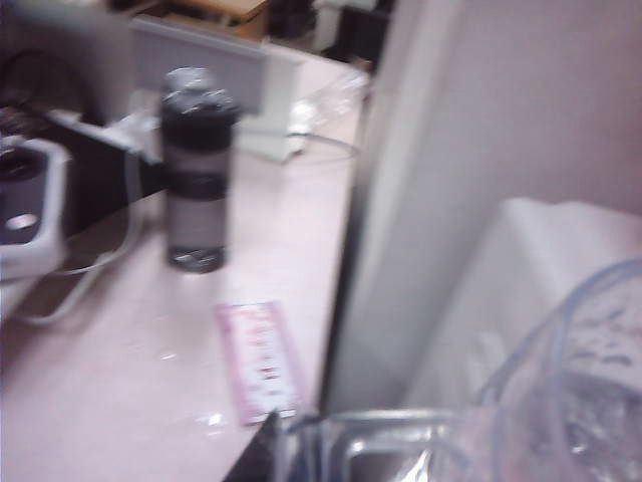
Camera-to-spot at pixel x=10, y=343 range? -> Around 15.3 inches
From the camera's viewpoint, is the spot at pixel x=97, y=404 closer in than the spot at pixel x=44, y=102? Yes or no? -> Yes
Find out if the spot at pixel x=504, y=302 is farther than 20 inches from the camera
Yes or no? -> No
Tell me the distance from the viewpoint to the spot at pixel x=190, y=130. -> Around 15.8 inches
What's the length of the vector from the spot at pixel x=44, y=102 to the spot at pixel x=190, y=130? -> Around 14.3 inches
